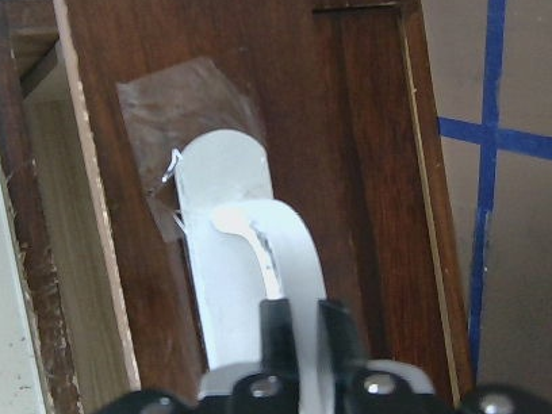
Seen from the camera, of the point at (x=219, y=119) and the point at (x=518, y=115) the further one is the point at (x=518, y=115).
From where the picture was taken, the point at (x=242, y=263) is about 17.6 centimetres away.
The point at (x=521, y=218) and the point at (x=84, y=111) differ in depth, and the closer of them is the point at (x=84, y=111).
The camera's distance to the point at (x=420, y=49) comes out to 30.8 centimetres.
From the lens, the point at (x=489, y=363) is about 32.4 centimetres away.
From the point at (x=84, y=111) to the point at (x=489, y=363) it is 24.6 centimetres.
A string stretched from the point at (x=219, y=119) to the point at (x=521, y=218) would measure 16.8 centimetres.
